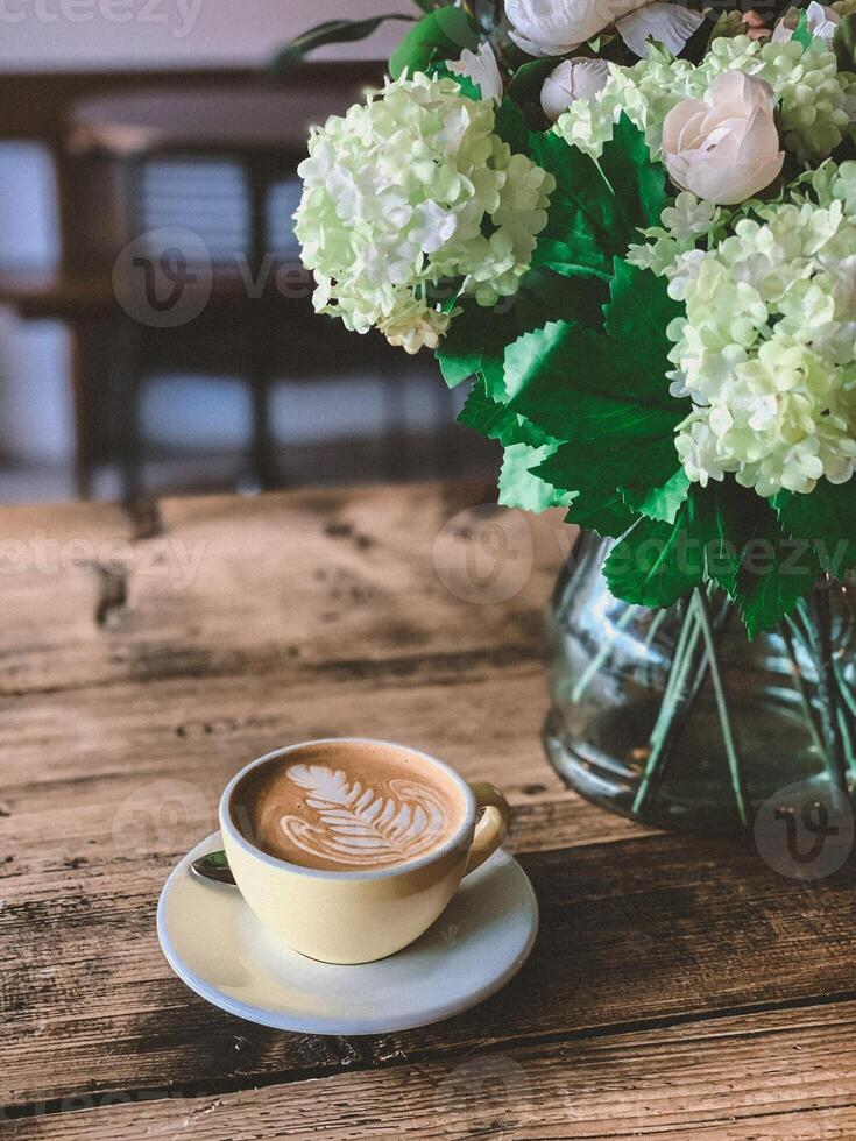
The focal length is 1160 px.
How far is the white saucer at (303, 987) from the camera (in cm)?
56.2
